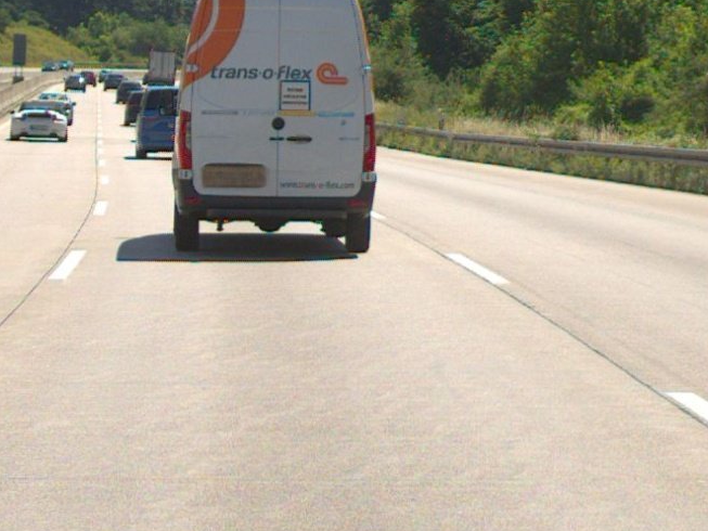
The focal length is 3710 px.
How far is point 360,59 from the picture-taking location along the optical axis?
34.6 metres

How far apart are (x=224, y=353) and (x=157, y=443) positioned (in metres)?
5.81

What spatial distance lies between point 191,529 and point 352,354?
29.7 feet

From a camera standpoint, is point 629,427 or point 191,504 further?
point 629,427

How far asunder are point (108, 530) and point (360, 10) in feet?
71.0

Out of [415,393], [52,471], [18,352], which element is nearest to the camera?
[52,471]

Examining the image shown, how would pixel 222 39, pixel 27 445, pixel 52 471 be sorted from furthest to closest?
1. pixel 222 39
2. pixel 27 445
3. pixel 52 471

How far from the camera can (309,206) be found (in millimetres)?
34504

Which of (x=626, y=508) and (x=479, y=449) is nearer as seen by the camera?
(x=626, y=508)

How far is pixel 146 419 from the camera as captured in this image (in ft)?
58.0

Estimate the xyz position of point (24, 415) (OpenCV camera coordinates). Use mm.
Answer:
(-1575, 712, 17787)

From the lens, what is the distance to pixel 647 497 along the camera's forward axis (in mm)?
14448

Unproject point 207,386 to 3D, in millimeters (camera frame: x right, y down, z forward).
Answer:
(-773, 631, 19582)

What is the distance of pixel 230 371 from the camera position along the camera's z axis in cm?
2057

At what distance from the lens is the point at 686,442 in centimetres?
1680

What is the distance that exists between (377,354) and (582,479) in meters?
7.22

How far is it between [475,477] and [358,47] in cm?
1959

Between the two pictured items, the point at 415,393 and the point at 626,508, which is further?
the point at 415,393

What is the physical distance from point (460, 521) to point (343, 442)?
3.07 meters

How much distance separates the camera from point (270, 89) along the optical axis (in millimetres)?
34457

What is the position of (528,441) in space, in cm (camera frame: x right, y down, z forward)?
(78, 79, 1672)

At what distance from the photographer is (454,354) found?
877 inches

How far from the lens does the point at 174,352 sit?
22395mm
